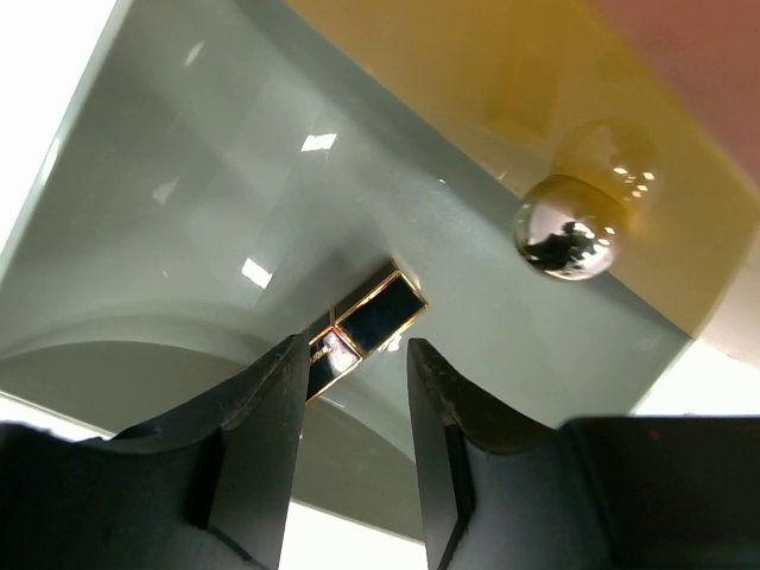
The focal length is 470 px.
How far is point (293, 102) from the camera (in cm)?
18.5
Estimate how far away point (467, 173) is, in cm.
21.0
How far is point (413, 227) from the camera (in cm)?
23.0
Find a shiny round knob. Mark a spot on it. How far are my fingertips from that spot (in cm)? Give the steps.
Where the fingertips would meet: at (358, 345), depth ~ 14.9 cm
Shiny round knob: at (571, 228), depth ~ 9.3 cm
Ahead = object depth - fingertip depth = 9.3 - 14.9 = -5.6 cm
Right of the fingertips ~ 4.5 cm
Down from the fingertips ~ -3.0 cm
Distance = sqrt(ahead**2 + right**2 + down**2) = sqrt((-5.6)**2 + 4.5**2 + (-3.0)**2) = 7.8 cm
